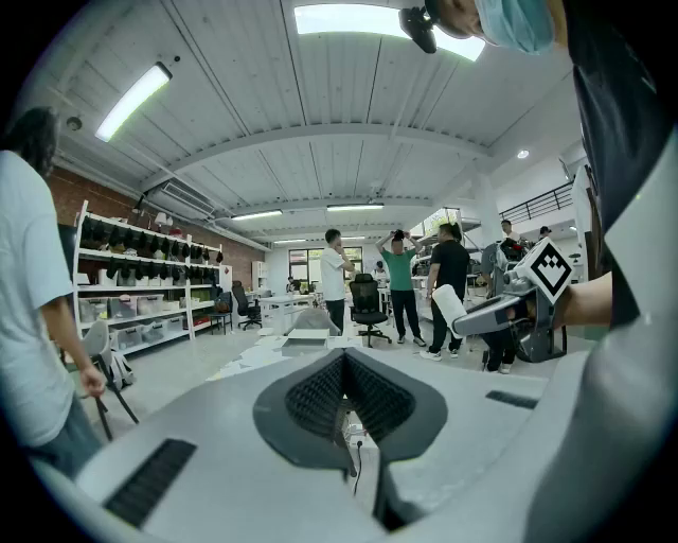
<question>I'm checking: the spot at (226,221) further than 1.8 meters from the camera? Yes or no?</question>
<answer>yes</answer>
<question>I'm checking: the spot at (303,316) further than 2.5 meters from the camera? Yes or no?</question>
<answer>no</answer>
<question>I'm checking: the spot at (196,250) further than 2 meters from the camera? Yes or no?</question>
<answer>yes</answer>
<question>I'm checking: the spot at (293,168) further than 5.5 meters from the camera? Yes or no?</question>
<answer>no</answer>
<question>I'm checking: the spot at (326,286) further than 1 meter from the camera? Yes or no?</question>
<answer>yes</answer>
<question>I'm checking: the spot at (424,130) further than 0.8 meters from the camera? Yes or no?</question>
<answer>yes</answer>
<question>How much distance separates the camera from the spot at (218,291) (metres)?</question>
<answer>3.26</answer>
